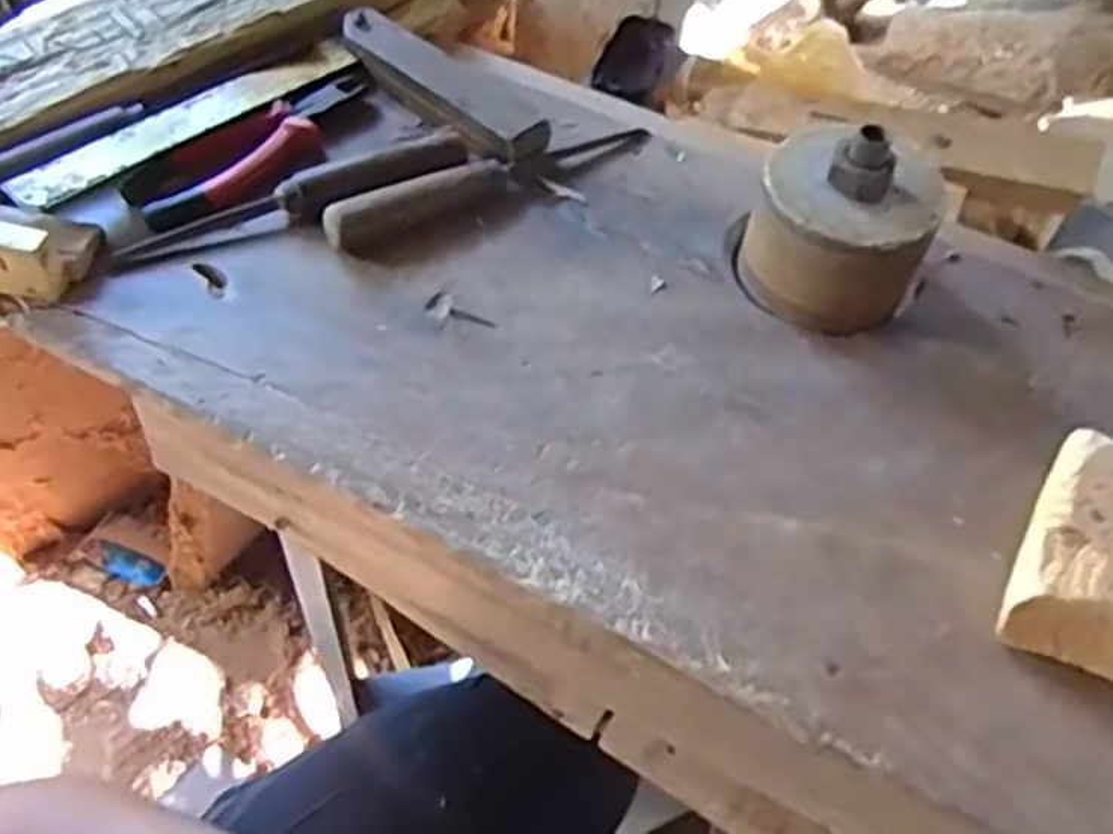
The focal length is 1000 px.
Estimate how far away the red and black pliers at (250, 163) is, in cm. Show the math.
Edge pixels: (152, 232), (367, 85)
Real size across the line of sight ≈ 17.9 cm
Size in the image = √((367 − 152)² + (232 − 85)²) = 260 px
Distance from the camera = focal length × real size ÷ size in the image = 1000 × 17.9 ÷ 260 = 68.8 cm
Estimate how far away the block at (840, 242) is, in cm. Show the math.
Edge pixels: (840, 124), (840, 335)
Real size across the line of sight ≈ 12.5 cm
Size in the image = 335 − 124 = 211 px
Distance from the camera = focal length × real size ÷ size in the image = 1000 × 12.5 ÷ 211 = 59.2 cm
